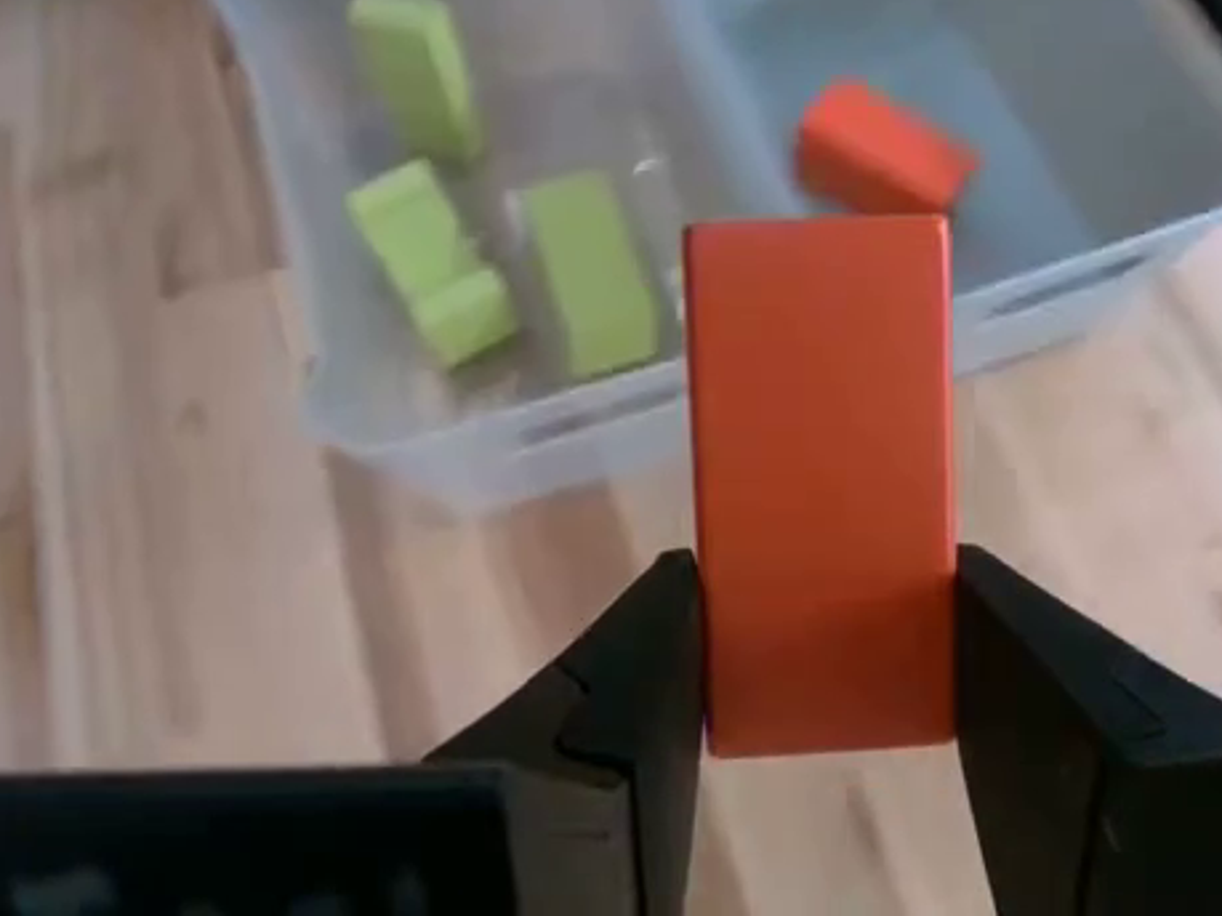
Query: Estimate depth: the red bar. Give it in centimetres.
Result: about 9.5 cm
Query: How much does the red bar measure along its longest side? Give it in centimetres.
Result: about 5.9 cm
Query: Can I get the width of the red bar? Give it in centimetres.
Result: about 2.8 cm
